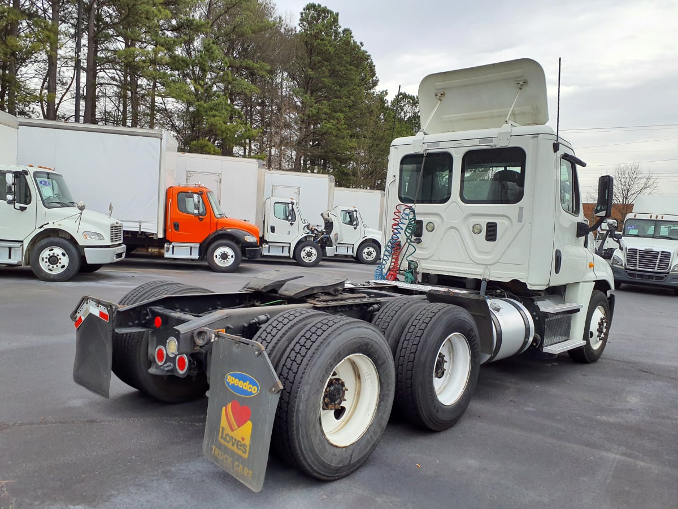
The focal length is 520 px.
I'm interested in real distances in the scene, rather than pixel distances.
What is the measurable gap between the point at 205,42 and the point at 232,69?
4199mm

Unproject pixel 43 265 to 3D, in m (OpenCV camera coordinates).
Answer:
(-6.22, 0.23, 10.87)

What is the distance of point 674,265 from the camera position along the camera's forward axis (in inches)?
581

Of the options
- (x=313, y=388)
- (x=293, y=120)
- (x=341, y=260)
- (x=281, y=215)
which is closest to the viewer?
(x=313, y=388)

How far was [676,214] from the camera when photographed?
16328 millimetres

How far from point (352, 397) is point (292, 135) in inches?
1165

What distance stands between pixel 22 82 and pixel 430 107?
2050 cm

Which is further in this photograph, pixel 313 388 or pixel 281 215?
pixel 281 215

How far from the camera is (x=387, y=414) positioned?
3.39 metres

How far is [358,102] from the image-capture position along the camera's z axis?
32.9 m

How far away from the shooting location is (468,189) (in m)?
5.54

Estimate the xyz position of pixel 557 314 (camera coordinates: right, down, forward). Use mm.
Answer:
(2302, 627, 5426)

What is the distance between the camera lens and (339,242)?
800 inches

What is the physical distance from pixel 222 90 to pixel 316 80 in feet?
24.8

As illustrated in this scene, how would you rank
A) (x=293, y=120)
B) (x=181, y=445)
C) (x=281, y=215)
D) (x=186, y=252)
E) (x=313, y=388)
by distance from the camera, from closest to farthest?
(x=313, y=388) → (x=181, y=445) → (x=186, y=252) → (x=281, y=215) → (x=293, y=120)

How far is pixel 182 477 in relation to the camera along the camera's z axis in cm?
304

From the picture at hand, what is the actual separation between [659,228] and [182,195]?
48.5ft

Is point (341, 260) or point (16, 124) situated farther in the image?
point (341, 260)

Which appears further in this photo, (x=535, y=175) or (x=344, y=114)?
(x=344, y=114)

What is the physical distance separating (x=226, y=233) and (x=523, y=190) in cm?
1121

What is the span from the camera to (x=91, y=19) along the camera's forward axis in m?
21.7

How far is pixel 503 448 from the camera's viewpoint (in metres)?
3.73

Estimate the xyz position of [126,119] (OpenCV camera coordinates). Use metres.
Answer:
(-10.29, -6.55, 24.97)
